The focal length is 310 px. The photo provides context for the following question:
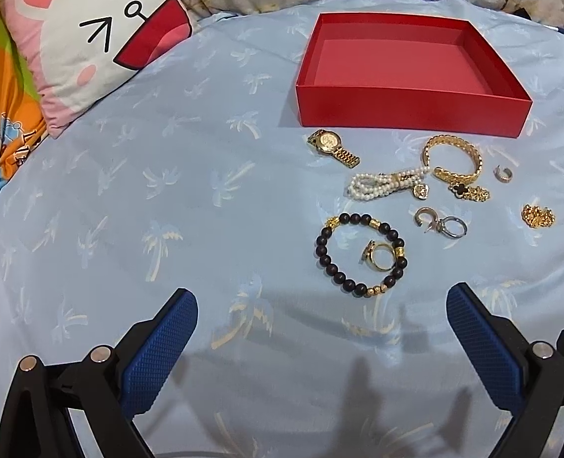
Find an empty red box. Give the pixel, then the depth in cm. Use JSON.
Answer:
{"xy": [411, 119], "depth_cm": 26.2}

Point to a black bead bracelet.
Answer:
(360, 255)

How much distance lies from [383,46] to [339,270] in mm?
363

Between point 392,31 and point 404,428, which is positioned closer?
point 404,428

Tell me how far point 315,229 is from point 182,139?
195mm

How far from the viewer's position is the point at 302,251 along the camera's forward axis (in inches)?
8.60

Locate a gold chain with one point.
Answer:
(539, 217)

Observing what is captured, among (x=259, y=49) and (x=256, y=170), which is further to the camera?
(x=259, y=49)

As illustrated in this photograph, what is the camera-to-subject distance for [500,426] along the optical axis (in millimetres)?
120

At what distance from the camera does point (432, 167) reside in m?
0.24

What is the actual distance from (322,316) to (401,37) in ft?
1.42

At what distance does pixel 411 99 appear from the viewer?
0.24 metres

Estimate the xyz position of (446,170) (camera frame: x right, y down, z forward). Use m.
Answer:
(0.137, -0.047, 0.225)

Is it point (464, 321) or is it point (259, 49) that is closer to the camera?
point (464, 321)

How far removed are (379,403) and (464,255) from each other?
0.390 feet

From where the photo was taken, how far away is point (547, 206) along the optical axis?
0.633ft

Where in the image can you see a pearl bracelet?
(381, 185)

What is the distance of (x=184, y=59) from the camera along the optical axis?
45.3 centimetres

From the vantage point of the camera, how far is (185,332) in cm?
10.5

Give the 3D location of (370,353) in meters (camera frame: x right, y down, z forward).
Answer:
(0.051, 0.076, 0.169)

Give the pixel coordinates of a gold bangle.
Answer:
(452, 161)

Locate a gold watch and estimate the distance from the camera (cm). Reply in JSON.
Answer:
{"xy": [330, 146], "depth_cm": 26.2}

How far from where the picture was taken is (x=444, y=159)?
24.4 cm
